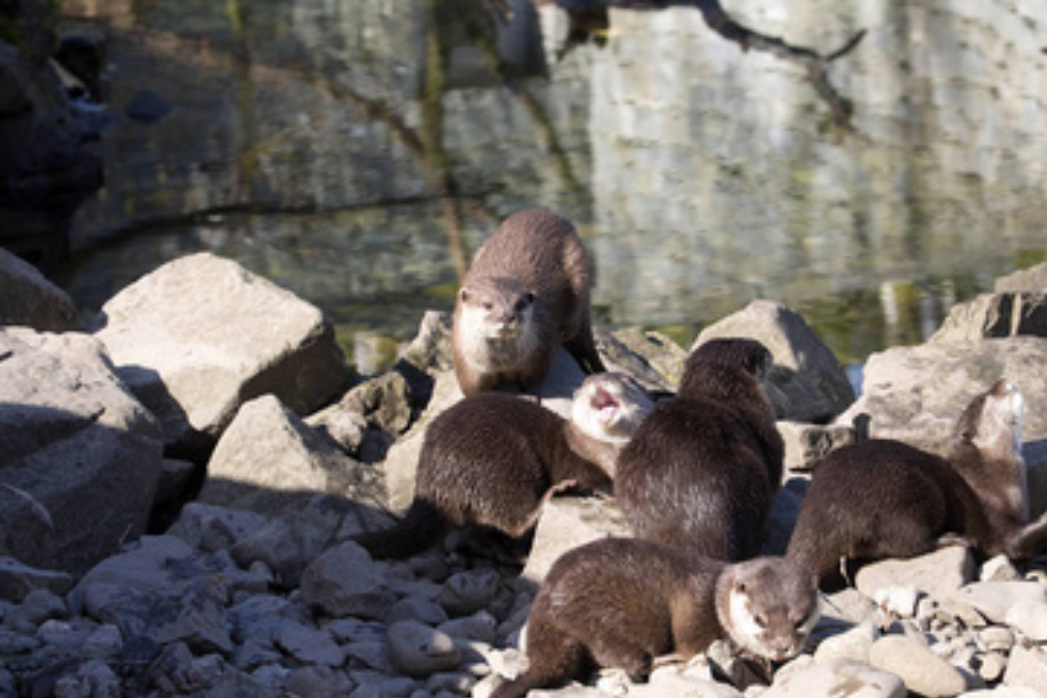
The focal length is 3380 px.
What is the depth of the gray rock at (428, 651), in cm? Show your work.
Endpoints: (387, 652), (462, 652)
Real size ≈ 20.7 cm
Apparent size = 462 - 387 = 75 px
Distance from the camera = focal length * real size / apparent size = 3380 * 20.7 / 75 = 932.9 cm
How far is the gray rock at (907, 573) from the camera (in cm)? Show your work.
Endpoints: (857, 588), (976, 565)
Real size ≈ 36.9 cm
Apparent size = sqrt((976 - 857)^2 + (588 - 565)^2) = 121 px
Distance from the camera = focal length * real size / apparent size = 3380 * 36.9 / 121 = 1030.8 cm
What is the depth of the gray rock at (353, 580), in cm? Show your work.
Endpoints: (300, 591), (393, 591)
Real size ≈ 27.7 cm
Apparent size = 393 - 300 = 93 px
Distance from the camera = focal length * real size / apparent size = 3380 * 27.7 / 93 = 1006.7 cm
